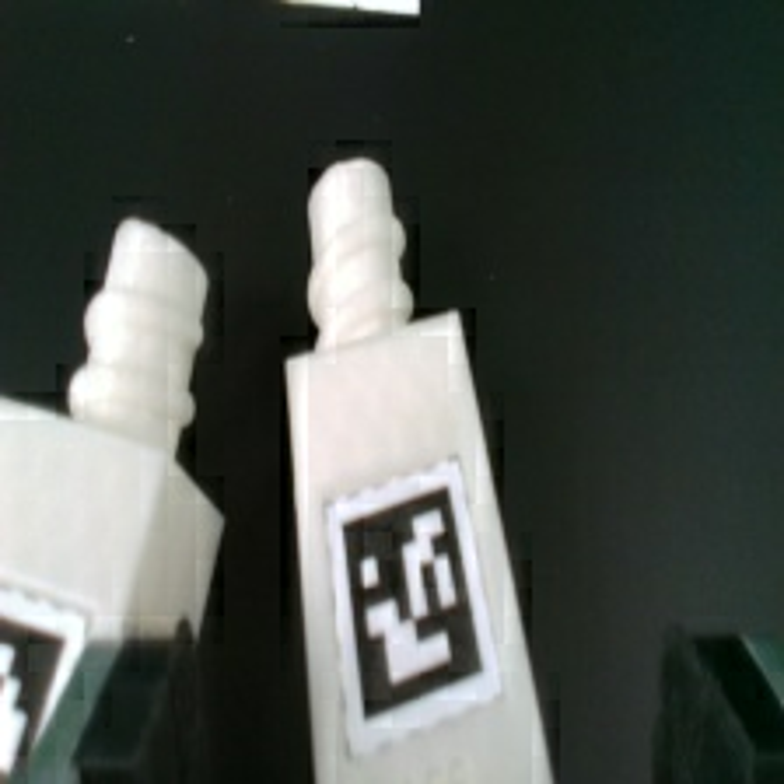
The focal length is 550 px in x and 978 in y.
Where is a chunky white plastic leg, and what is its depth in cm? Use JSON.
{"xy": [421, 666], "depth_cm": 8.9}
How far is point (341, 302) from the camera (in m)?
0.120
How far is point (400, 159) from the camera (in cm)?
17.4
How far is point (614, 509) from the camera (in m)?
0.138
